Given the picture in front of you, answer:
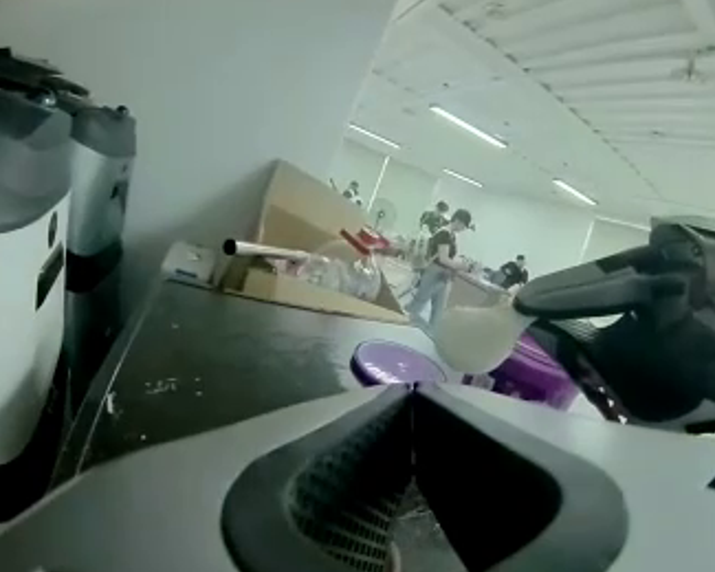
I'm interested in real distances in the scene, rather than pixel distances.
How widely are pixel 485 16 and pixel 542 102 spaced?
121.0 centimetres

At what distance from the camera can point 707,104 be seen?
135.2cm

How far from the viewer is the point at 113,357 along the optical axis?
345 millimetres

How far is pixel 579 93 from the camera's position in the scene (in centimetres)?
215.8

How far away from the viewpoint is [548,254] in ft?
15.68

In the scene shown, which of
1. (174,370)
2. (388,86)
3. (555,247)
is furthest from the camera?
(555,247)

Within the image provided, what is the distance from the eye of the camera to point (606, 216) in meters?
4.38

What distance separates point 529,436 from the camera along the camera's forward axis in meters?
0.07

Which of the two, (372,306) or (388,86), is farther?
(388,86)

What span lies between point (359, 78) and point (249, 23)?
0.56 metres

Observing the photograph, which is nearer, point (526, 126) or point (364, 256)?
point (364, 256)

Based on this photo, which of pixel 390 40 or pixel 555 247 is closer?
pixel 390 40

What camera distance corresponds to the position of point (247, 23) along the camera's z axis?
109.0cm

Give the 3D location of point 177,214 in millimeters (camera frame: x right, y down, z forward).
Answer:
(-770, -279, 1331)

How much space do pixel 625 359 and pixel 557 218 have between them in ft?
18.59

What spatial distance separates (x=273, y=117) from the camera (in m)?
1.32

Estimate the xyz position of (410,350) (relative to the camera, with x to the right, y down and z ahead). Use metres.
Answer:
(0.098, 0.125, 0.634)

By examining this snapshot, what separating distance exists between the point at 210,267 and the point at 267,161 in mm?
552

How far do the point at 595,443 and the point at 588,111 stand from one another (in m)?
3.50

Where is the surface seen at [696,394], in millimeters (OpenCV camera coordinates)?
(174, 68, 124)

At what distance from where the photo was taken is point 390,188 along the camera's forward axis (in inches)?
207.73

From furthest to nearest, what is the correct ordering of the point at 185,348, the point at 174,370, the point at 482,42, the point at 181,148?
the point at 482,42
the point at 181,148
the point at 185,348
the point at 174,370

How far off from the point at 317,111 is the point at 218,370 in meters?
1.33
